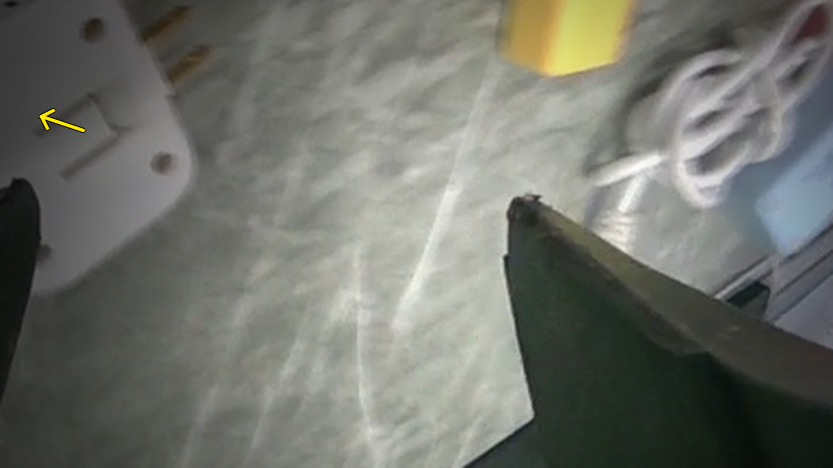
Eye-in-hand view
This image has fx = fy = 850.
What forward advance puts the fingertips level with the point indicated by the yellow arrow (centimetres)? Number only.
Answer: 3.4
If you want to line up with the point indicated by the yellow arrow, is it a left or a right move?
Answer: left
